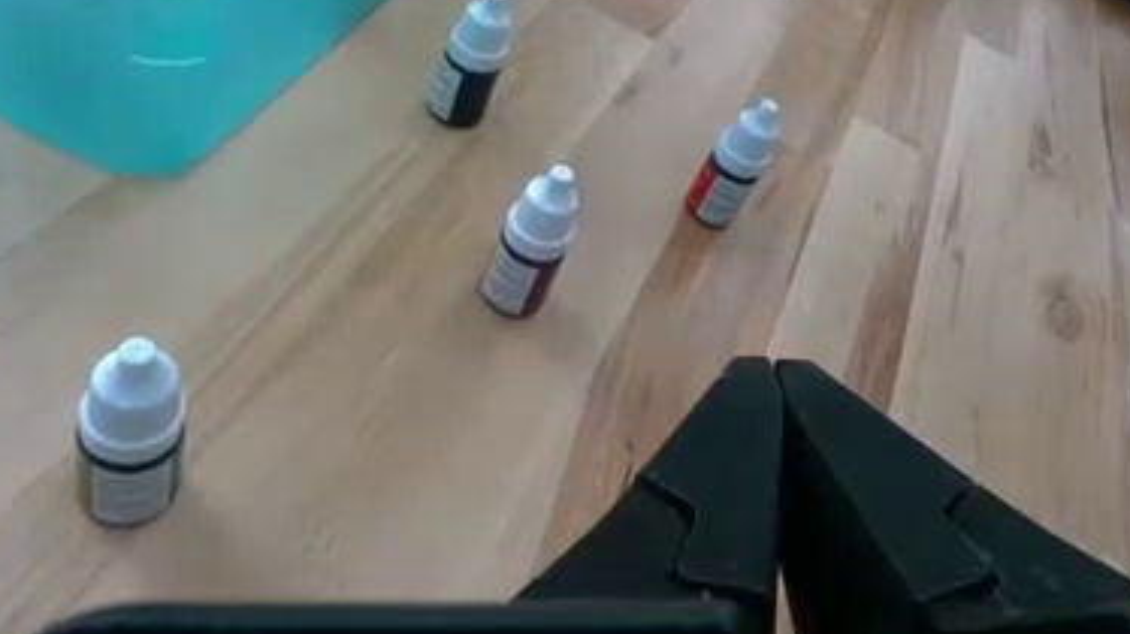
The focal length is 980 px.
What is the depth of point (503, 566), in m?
0.228
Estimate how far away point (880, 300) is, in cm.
35.5
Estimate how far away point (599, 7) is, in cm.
41.6
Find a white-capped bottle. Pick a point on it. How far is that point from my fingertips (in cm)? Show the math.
Where the fingertips would meet: pixel (787, 413), depth ≈ 11.0 cm
White-capped bottle: pixel (744, 143), depth ≈ 32.5 cm
Forward = object depth − fingertip depth = 32.5 − 11.0 = 21.5 cm
Right of the fingertips ≈ 0.6 cm
Down from the fingertips ≈ -5.2 cm
Total distance = √(forward² + right² + down²) = √(21.5² + 0.6² + (-5.2)²) = 22.1 cm
